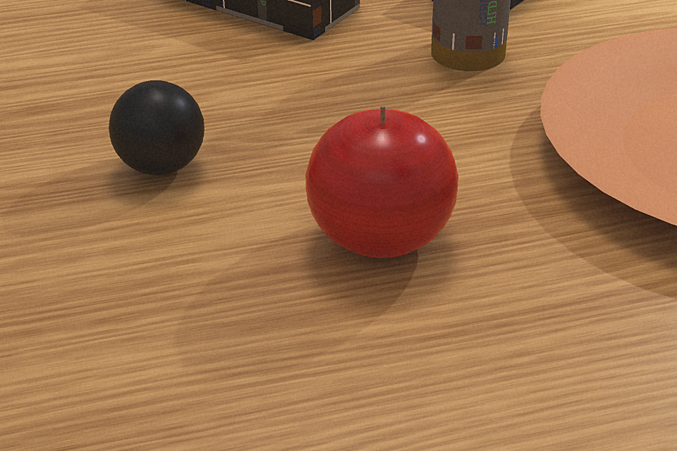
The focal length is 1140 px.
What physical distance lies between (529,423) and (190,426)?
15.8 centimetres

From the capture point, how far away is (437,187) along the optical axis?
1.934 feet

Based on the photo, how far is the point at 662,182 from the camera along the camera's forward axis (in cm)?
67.8

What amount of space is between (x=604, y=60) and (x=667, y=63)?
0.046m

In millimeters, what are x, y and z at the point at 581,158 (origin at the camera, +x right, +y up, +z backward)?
(143, 39, -672)

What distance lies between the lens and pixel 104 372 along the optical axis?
0.559 metres

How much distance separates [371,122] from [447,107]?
0.170 meters

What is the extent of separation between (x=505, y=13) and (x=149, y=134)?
0.272m

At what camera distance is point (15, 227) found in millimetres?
654

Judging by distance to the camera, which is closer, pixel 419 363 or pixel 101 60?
pixel 419 363

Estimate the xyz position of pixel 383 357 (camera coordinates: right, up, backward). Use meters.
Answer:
(0.023, -0.065, -0.566)

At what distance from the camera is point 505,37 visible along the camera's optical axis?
79.6 centimetres

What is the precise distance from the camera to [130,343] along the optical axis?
1.888ft

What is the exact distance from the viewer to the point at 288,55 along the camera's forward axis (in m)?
0.816

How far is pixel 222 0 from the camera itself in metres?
0.864

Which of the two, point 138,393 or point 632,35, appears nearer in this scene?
point 138,393

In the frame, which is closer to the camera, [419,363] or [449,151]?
[419,363]

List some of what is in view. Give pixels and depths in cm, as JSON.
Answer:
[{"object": "ball", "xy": [156, 127], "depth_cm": 65.7}]
